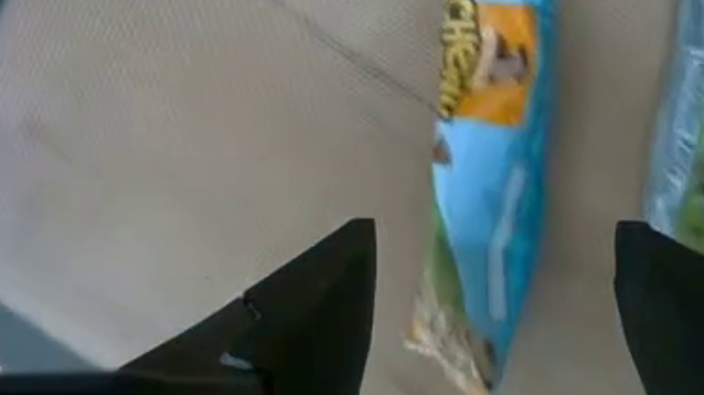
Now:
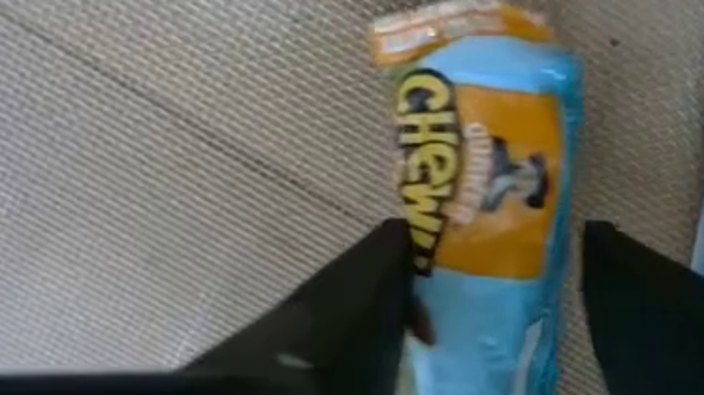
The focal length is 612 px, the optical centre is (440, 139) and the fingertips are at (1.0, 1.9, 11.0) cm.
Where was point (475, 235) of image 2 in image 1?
[481, 98]
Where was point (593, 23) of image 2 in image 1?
out of view
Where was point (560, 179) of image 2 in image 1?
[535, 62]
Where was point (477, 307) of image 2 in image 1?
[478, 143]
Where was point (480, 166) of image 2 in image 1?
[489, 55]
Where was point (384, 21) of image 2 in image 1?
out of view
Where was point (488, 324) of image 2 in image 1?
[483, 155]
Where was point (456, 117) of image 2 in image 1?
[477, 24]
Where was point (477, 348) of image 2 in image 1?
[475, 172]
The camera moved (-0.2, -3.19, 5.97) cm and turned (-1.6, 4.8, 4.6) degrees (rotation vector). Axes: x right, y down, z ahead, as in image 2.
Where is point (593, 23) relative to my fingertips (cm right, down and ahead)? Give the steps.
Match in image 1: out of view, so can't triangulate
Depth by eye ≈ 11.1 cm
Right of the camera = (x − centre x) × depth / focal length = (593 − 440) × 11.1 / 612 = 2.8 cm
Down from the camera = (y − centre y) × depth / focal length = (23 − 139) × 11.1 / 612 = -2.1 cm
From the fingertips = (right, down, depth) − fingertips = (2.8, -2.1, 11.1) − (1.0, 1.9, 11.0) = (1.8, -4.0, 0.1) cm
Between the fingers? no
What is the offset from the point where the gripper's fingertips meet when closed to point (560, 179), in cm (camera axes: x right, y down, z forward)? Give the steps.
Match in image 1: (535, 62)
Lens distortion: small
Without the rotation = (535, 62) rotated by (1.6, -4.8, -4.6) degrees = (476, 40)
Parallax in y = 40 − 179 = -139 px
Pixels from centre = 40 − 139 = -99 px
Depth = (focal length × move down − pixels from centre × move ahead) / parallax = (612 × (-3.19) − (-99) × 5.97) / (-139) = (-1952.28 − (-591.03)) / (-139) = -1361.25 / (-139) = 9.8 cm
Right of the camera = (x − centre x) × depth / focal length = (560 − 440) × 9.8 / 612 = 1.9 cm
Down from the camera = (y − centre y) × depth / focal length = (179 − 139) × 9.8 / 612 = 0.6 cm
From the fingertips = (right, down, depth) − fingertips = (1.9, 0.6, 9.8) − (1.0, 1.9, 11.0) = (0.9, -1.3, -1.2) cm
Between the fingers? maybe
